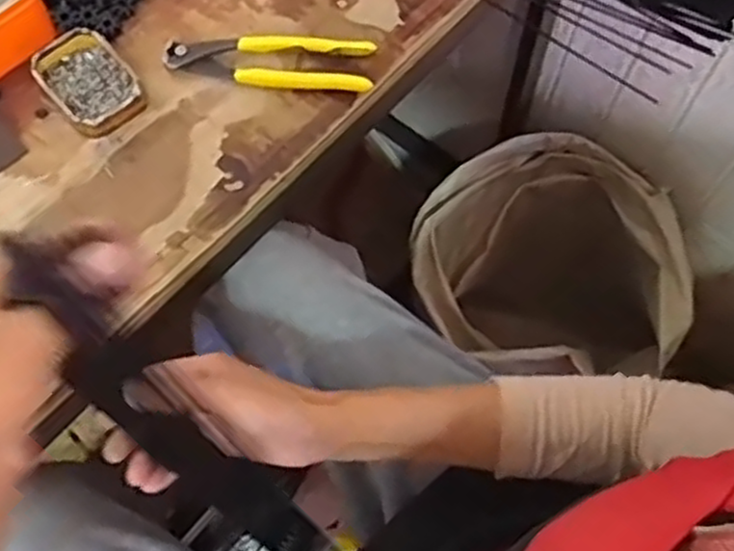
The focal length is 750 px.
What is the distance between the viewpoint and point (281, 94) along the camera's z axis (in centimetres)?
59.6

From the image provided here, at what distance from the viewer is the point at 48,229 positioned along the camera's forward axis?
0.541 m

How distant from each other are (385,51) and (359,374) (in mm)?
260

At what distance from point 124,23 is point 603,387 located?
18.56 inches

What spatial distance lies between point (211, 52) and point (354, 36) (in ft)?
0.383

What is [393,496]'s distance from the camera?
0.586m

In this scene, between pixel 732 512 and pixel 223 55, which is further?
pixel 223 55

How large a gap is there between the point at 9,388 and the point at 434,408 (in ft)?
0.866

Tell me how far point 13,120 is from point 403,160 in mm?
792

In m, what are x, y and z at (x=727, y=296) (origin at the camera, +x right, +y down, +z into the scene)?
(0.475, 0.027, 0.993)

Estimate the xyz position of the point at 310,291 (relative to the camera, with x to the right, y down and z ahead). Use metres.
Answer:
(-0.044, 0.012, 0.584)

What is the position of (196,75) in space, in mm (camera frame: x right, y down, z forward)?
(-137, -161, 607)

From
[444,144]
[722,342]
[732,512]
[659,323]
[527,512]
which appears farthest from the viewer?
[444,144]

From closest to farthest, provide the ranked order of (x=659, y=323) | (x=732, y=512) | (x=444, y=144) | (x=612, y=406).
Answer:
1. (x=732, y=512)
2. (x=612, y=406)
3. (x=659, y=323)
4. (x=444, y=144)

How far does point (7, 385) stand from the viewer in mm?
330

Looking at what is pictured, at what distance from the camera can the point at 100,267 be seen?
36.9 cm

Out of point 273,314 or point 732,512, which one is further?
point 273,314

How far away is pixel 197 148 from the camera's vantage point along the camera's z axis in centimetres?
57.6

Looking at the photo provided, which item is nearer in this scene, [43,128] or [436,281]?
[43,128]

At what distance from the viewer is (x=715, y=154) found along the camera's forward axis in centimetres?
85.3

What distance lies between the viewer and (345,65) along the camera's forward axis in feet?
1.991

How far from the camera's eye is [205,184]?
56.1cm

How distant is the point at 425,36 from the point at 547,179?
43.6cm
